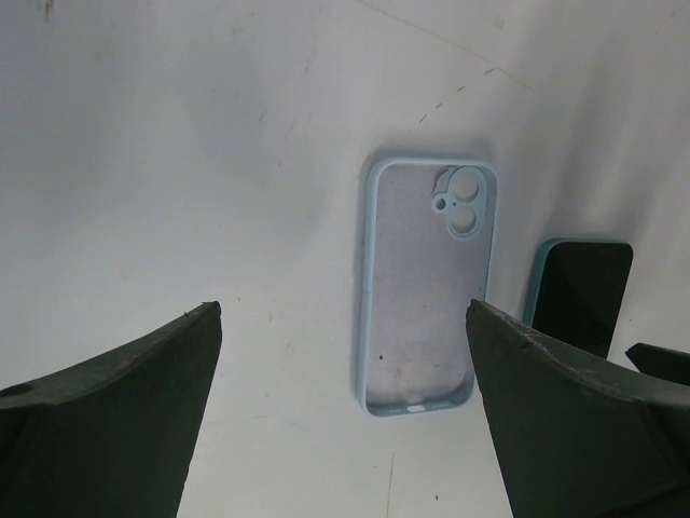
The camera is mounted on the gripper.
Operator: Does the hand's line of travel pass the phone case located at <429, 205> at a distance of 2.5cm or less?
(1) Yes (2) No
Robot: 2
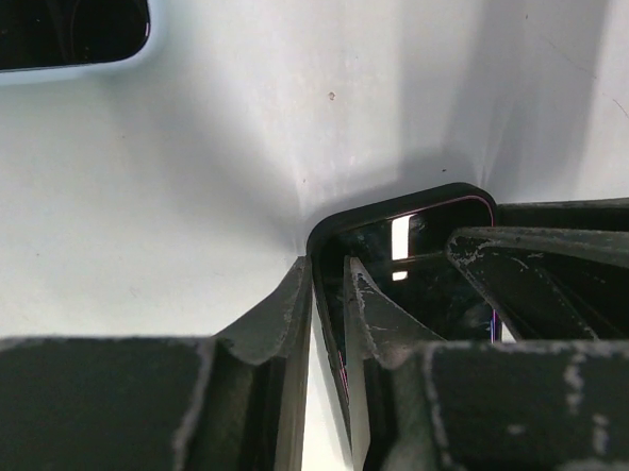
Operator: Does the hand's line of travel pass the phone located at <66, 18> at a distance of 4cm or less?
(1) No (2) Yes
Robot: 1
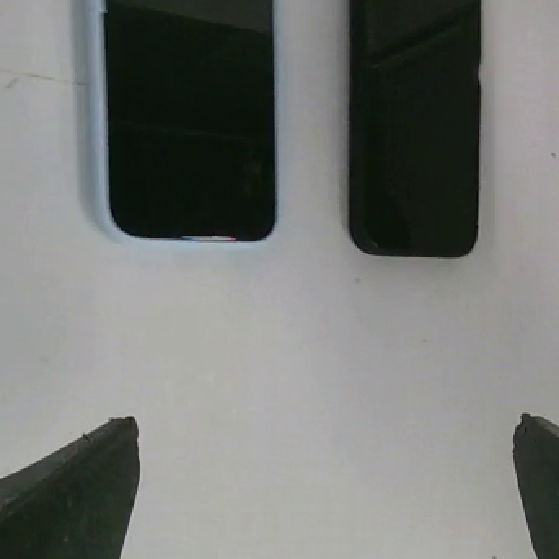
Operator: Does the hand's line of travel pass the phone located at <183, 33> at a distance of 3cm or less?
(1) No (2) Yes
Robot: 1
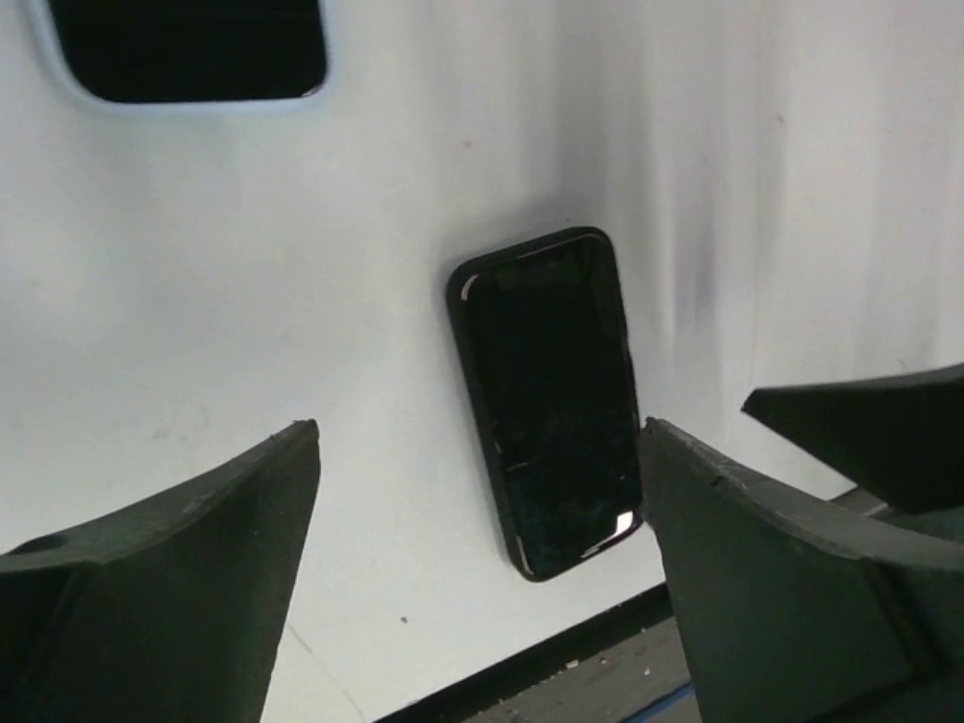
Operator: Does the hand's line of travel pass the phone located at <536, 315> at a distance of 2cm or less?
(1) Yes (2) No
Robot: 2
